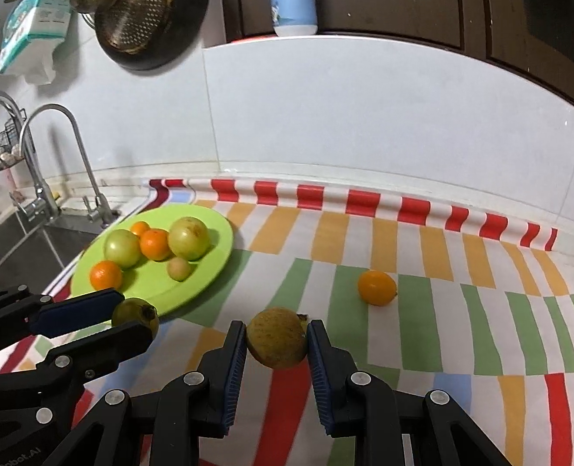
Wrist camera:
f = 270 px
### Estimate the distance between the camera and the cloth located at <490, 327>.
The cloth located at <490, 327> sits about 20.4cm away.

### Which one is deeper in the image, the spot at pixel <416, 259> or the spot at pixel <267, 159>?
The spot at pixel <267, 159> is further away.

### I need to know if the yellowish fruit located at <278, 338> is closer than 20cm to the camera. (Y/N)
Y.

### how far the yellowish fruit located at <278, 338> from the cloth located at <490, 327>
Around 24.1cm.

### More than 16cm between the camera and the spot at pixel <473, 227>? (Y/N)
Y.

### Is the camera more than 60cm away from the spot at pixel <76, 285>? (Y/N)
N.

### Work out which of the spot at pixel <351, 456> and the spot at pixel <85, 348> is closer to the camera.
The spot at pixel <85, 348>, by the look of it.

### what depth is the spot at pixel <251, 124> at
36.6cm from the camera.

